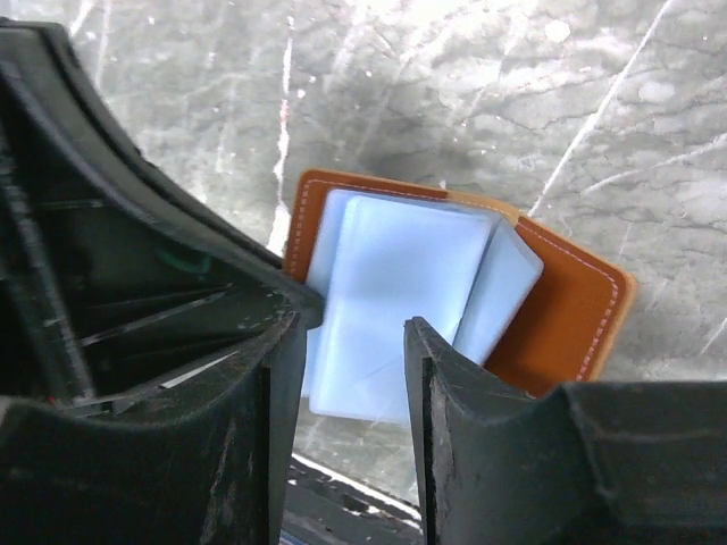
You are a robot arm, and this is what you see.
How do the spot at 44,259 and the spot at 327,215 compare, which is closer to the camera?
the spot at 44,259

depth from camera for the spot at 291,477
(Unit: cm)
26.4 cm

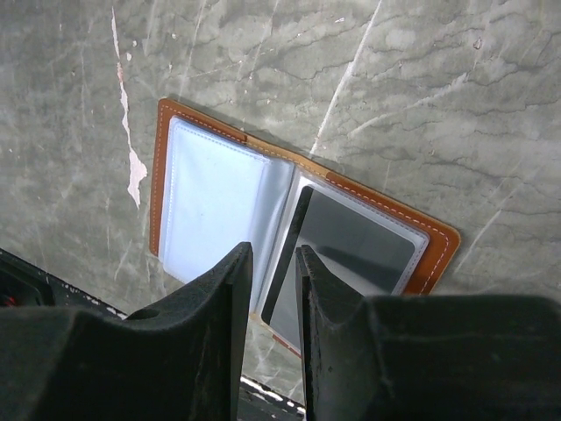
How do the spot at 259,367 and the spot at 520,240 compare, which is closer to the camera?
the spot at 520,240

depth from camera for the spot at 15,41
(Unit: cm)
23.1 cm

